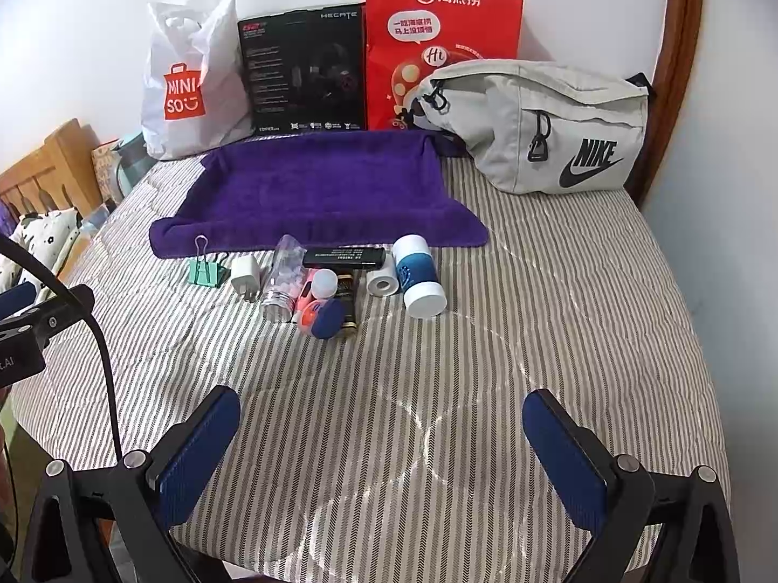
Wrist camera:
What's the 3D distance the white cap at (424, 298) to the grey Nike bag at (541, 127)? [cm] about 26.9 cm
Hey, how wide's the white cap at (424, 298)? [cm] about 3.5 cm
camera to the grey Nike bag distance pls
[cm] about 33.6 cm
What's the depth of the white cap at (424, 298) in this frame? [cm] about 27.5 cm
